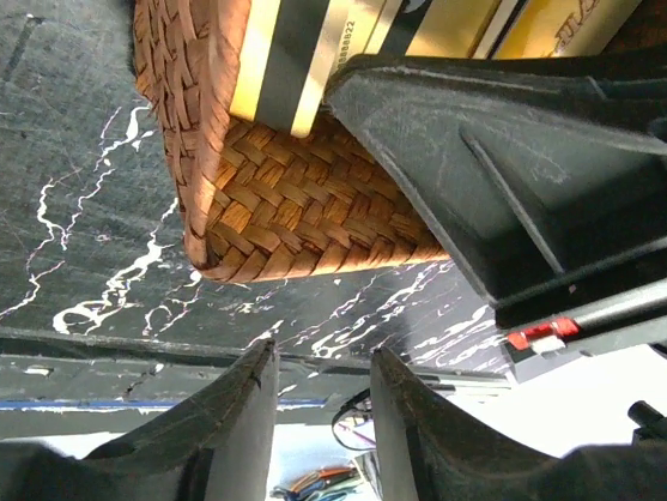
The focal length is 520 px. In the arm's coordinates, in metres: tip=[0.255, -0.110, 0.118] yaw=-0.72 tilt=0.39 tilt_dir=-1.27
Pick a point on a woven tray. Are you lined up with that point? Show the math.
Woven tray: at (295, 210)
Where the gripper would land: (233, 111)
Error right in the picture ≈ 0.006 m
Error up in the picture ≈ 0.007 m (measured in the arm's xy plane; from this camera angle, the point appears below the landing spot)
Picture right, in the arm's axes = (cos(yaw), sin(yaw)) = (cos(-0.72), sin(-0.72)) = (0.752, -0.659)
Picture up, in the arm's axes = (-sin(yaw), cos(yaw)) = (0.659, 0.752)
Move = error right * picture right + error up * picture up = 0.006 * (0.752, -0.659) + 0.007 * (0.659, 0.752) = (0.009, 0.001) m
Goal = tip + move = (0.255, -0.110) + (0.009, 0.001) = (0.264, -0.109) m
Length of the move = sqrt(0.009^2 + 0.001^2) = 0.009 m
Lined up (within 0.02 m)? 0.009 < 0.02, so yes
